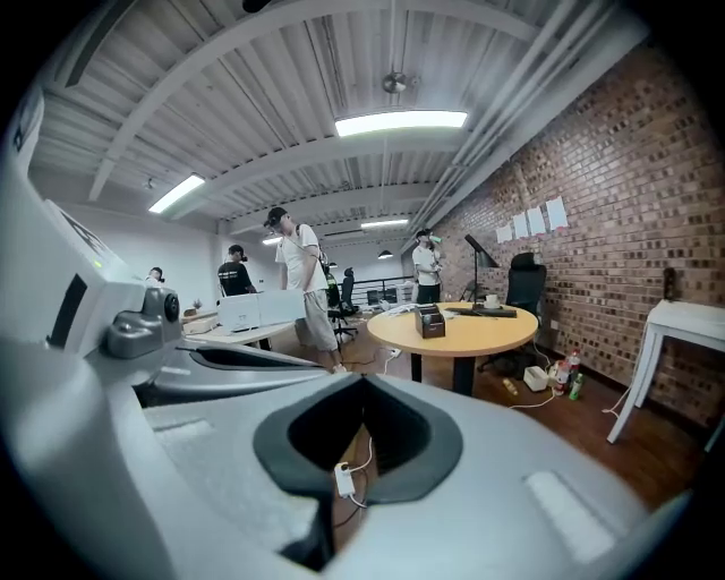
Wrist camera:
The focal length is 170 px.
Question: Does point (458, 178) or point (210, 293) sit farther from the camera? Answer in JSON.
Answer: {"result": "point (210, 293)"}

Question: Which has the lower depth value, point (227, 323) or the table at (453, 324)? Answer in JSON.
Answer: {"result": "table at (453, 324)"}

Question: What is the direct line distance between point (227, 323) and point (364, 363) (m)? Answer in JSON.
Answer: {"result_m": 1.64}

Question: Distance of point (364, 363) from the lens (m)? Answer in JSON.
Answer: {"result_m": 2.13}

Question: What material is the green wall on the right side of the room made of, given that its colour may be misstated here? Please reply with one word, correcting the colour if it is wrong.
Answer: Brown

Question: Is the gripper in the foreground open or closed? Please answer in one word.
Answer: Closed

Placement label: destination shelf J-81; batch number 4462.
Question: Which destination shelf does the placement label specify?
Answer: The placement label specifies destination shelf J-81.

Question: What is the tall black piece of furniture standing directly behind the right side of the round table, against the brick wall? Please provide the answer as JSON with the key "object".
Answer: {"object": "office chair"}

